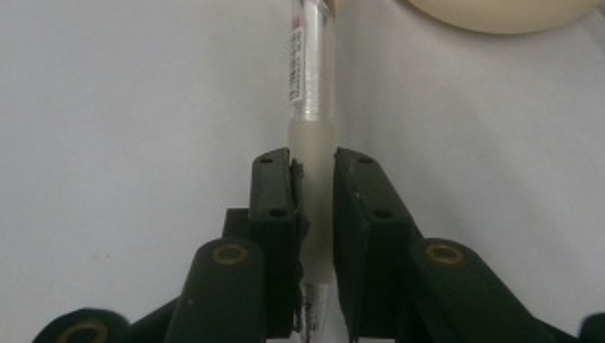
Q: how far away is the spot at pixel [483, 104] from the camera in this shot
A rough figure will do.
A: 6in
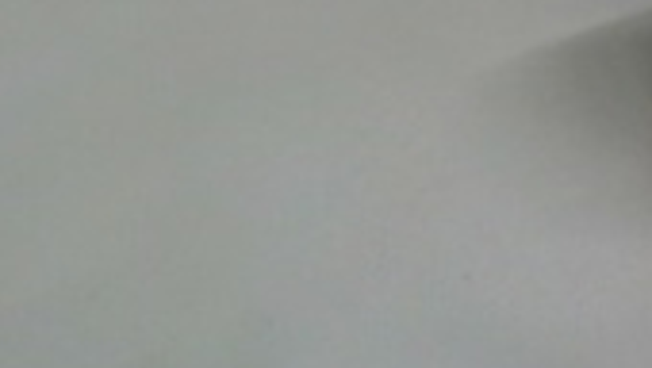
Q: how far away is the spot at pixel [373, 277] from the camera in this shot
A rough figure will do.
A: 9in
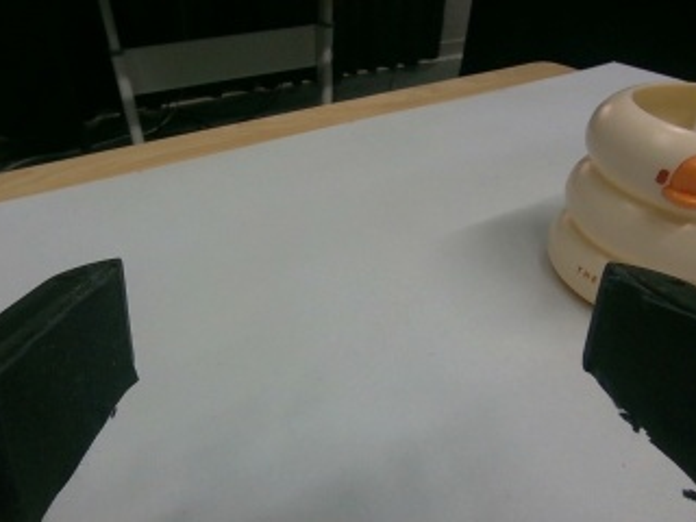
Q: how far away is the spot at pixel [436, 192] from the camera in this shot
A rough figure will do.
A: 14in
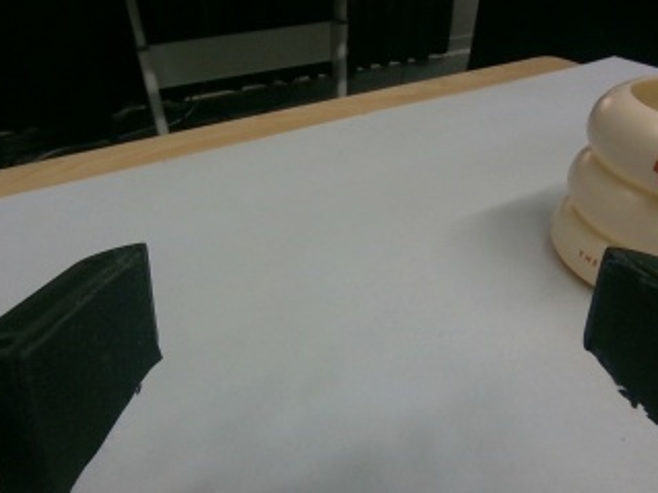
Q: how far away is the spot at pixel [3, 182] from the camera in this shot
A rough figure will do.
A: 15in
